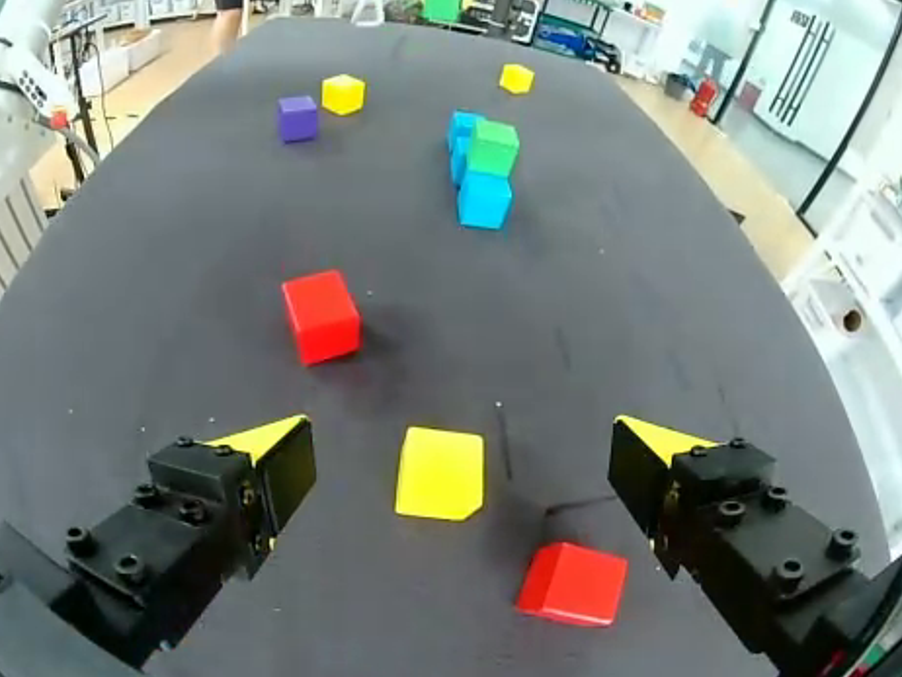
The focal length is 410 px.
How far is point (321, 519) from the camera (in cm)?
14.0
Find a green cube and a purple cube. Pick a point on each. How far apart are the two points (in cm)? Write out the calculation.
Green cube: at (492, 147), depth ≈ 26.7 cm
Purple cube: at (297, 112), depth ≈ 30.0 cm
Offset across the image ≈ 16.7 cm
Depth offset = 30.0 - 26.7 = 3.3 cm
Distance = √(offset across the image² + depth offset²) = √(16.7² + 3.3²) = 17.0 cm
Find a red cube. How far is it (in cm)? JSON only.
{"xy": [323, 313], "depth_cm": 17.6}
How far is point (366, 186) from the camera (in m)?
0.29
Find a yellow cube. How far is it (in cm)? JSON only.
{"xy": [440, 463], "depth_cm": 14.2}
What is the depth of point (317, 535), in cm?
13.5
